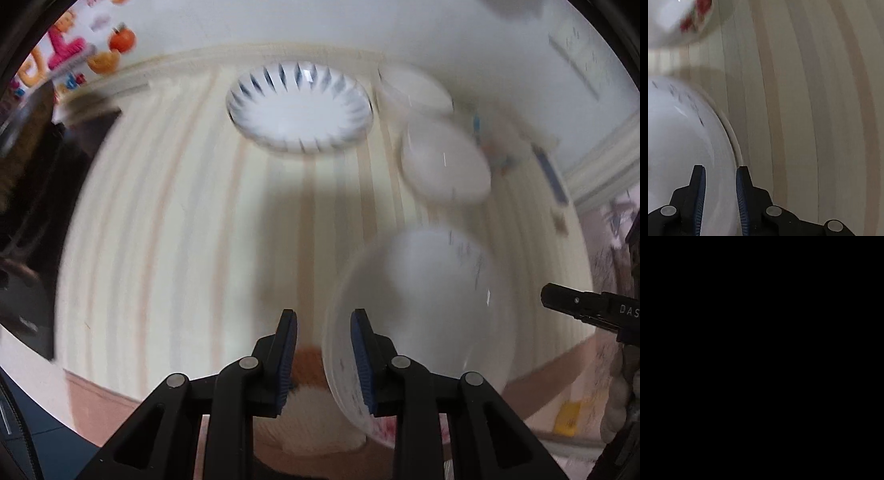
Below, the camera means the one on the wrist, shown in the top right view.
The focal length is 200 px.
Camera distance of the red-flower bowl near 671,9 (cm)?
Around 21.9 cm.
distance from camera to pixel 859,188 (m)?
It's about 0.166 m away.
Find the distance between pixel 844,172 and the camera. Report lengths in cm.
I'd estimate 17.1 cm.
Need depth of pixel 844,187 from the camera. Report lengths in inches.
Around 6.7 in.
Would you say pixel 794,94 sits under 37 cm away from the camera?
Yep.
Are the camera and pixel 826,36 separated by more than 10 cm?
Yep.
